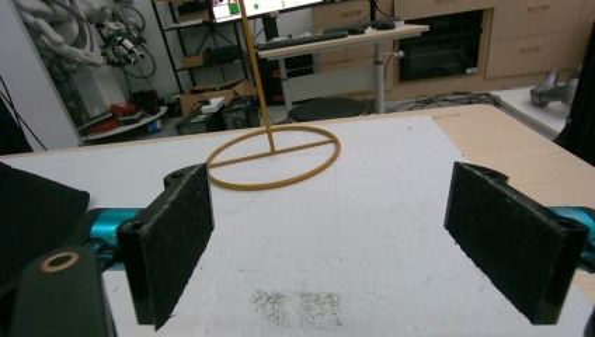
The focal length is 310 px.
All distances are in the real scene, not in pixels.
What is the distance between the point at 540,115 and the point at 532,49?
2.688 feet

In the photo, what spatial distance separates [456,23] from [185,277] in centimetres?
273.8

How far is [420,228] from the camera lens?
21.1cm

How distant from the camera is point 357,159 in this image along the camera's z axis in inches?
12.49

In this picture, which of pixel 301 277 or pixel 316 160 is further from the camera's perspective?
pixel 316 160

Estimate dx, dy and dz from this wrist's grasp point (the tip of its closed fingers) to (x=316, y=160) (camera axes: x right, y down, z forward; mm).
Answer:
(12, -14, 216)

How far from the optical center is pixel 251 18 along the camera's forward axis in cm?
165.2

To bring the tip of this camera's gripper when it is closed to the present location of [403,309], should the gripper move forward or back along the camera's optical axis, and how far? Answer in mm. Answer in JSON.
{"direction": "forward", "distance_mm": 46}

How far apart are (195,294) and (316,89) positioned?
71.88 inches

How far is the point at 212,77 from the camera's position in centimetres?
313.3

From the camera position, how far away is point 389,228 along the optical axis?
0.216 meters

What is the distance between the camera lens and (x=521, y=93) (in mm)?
2131

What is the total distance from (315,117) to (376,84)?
2.798ft

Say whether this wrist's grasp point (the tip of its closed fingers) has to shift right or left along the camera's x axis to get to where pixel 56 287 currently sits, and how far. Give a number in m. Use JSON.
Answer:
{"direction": "left", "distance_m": 0.049}

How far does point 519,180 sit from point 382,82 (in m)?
1.682

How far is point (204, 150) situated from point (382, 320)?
0.319m

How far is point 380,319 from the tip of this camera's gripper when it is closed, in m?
0.090

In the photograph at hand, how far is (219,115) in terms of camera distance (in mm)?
1744

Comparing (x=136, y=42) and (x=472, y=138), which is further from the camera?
(x=136, y=42)

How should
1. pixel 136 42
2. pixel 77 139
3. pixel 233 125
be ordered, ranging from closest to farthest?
pixel 233 125 < pixel 77 139 < pixel 136 42

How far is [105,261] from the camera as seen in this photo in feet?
0.234

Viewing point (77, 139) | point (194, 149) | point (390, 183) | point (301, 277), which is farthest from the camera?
point (77, 139)

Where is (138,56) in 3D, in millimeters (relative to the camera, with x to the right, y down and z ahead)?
(-1422, -993, 2711)

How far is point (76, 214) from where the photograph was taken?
0.283m

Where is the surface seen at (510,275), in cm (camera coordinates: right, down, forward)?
(5.2, 2.6, 7.4)

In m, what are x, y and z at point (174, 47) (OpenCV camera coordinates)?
(-1.249, -1.232, 3.095)

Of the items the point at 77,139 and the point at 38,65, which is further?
the point at 77,139
